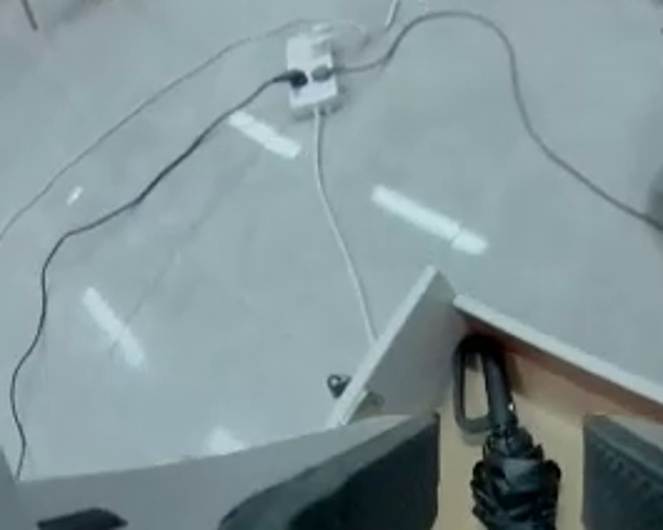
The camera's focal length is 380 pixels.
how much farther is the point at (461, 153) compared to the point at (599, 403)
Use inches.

roughly 10.3 inches

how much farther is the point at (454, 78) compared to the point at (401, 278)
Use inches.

roughly 4.2 inches

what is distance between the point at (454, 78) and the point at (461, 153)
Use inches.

roughly 7.4 inches

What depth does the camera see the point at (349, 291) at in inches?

roughly 22.7 inches

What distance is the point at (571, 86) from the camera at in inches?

roughly 22.8 inches

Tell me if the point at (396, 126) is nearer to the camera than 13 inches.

nope

